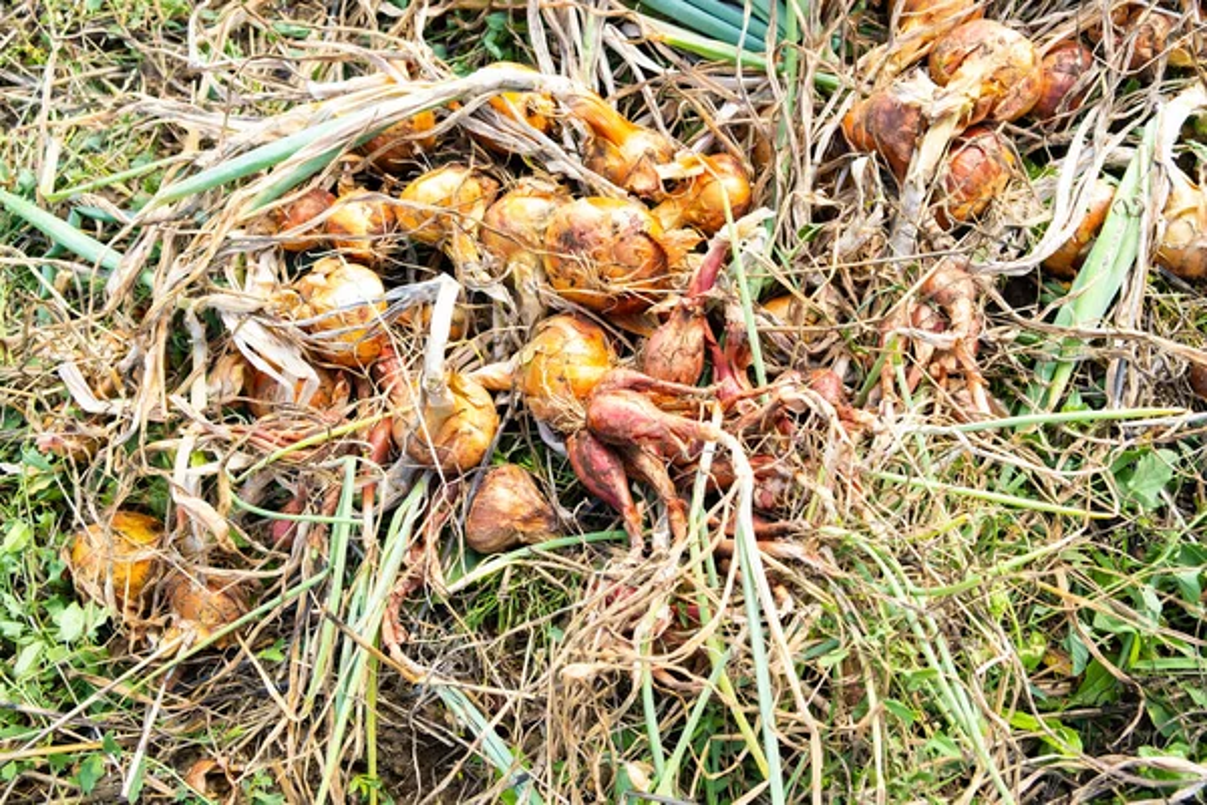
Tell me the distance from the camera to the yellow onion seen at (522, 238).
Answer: 39 in
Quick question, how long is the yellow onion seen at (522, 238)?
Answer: 4 in
